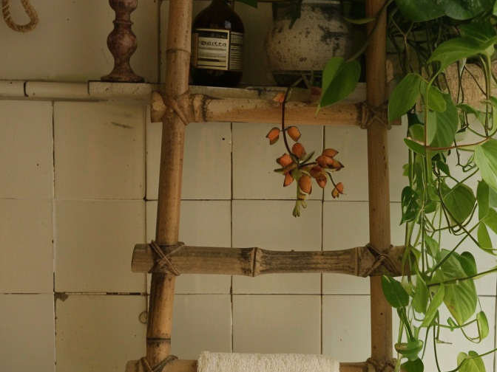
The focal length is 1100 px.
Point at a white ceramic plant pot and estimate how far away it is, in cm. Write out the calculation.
Position in the image: (306, 38)
Opposite edges: (269, 64), (342, 12)
Size in pixels = sqrt((342 - 269)**2 + (64 - 12)**2) = 90 px
Actual size ~ 14.8 cm
Distance = focal length * actual size / size in pixels = 1100 * 14.8 / 90 = 180.9 cm
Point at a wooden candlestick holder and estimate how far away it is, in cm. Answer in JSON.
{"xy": [122, 20], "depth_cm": 185.6}
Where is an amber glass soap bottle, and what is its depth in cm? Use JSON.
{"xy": [217, 41], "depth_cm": 183.1}
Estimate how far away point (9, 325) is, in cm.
198.1
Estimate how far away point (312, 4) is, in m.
1.83
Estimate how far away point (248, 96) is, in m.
1.82
